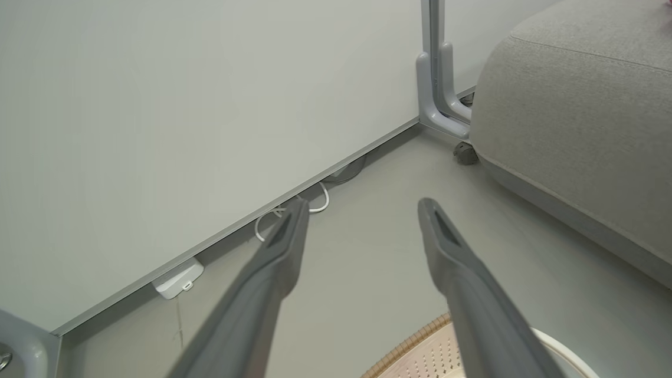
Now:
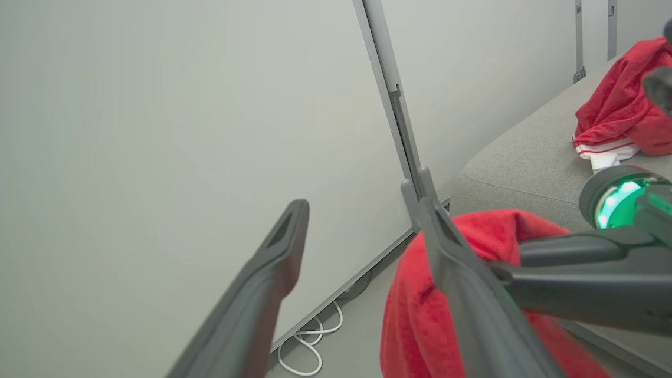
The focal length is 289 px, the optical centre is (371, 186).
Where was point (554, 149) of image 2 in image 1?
[641, 9]
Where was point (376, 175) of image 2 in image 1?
[390, 36]
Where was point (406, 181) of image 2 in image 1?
[423, 55]
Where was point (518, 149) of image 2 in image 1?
[590, 8]
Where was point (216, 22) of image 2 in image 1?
out of view
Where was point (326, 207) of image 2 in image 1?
[324, 65]
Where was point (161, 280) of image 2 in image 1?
[108, 118]
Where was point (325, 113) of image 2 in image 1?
out of view
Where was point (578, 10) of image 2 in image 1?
out of view
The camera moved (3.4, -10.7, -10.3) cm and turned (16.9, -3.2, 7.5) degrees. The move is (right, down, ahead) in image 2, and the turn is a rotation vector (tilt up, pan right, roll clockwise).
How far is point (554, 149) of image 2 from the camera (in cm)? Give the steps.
Match in image 1: (641, 9)
Lens distortion: too large to triangulate
Estimated depth ≈ 51.8 cm
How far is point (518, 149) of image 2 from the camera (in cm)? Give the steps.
Match in image 1: (590, 8)
Lens distortion: too large to triangulate
Estimated depth ≈ 57.0 cm
